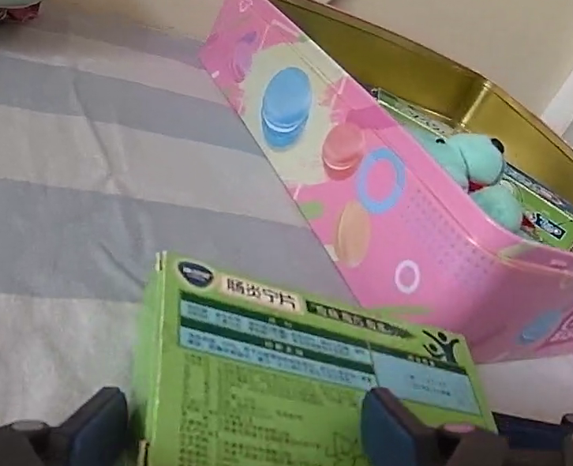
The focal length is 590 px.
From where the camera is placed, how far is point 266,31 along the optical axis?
353 millimetres

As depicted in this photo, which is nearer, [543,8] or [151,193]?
[151,193]

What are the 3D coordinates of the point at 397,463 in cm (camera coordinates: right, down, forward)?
(2.4, 4.8, 11.6)

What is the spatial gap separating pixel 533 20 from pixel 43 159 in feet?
1.890

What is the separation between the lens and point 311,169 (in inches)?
12.01

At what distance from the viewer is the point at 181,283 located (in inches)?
6.45

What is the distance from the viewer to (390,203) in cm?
25.5

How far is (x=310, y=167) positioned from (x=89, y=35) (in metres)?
0.194

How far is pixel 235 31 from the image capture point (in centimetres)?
38.9

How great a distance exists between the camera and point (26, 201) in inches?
8.44

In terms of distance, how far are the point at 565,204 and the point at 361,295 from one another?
0.974 ft

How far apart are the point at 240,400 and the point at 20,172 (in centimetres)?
14.6

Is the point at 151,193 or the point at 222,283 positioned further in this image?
the point at 151,193

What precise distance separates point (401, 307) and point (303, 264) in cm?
5.1

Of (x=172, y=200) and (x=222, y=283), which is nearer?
(x=222, y=283)

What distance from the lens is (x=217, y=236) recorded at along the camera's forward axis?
10.07 inches

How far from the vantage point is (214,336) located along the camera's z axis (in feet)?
0.509

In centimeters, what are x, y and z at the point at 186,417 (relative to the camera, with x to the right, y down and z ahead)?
(-2.3, 4.3, 13.2)

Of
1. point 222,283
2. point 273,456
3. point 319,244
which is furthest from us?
point 319,244

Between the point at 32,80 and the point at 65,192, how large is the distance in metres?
0.100

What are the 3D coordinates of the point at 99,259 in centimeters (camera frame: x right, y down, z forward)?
(-6.9, 0.9, 21.0)

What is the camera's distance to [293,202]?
314 mm

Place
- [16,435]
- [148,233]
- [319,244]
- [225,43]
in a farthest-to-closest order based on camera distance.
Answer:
[225,43] → [319,244] → [148,233] → [16,435]
